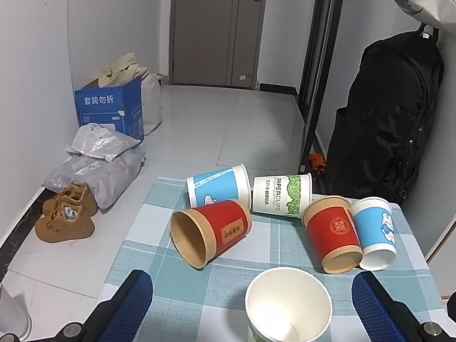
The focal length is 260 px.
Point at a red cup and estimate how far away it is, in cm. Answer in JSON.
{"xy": [211, 232], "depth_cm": 27.9}
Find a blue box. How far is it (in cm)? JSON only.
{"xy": [110, 109], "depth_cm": 106.7}
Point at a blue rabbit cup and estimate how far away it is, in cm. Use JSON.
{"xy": [374, 234], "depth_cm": 30.8}
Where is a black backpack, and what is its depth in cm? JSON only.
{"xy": [385, 118], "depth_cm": 46.2}
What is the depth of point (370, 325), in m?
0.088
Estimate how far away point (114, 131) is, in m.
1.086
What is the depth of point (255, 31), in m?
2.016
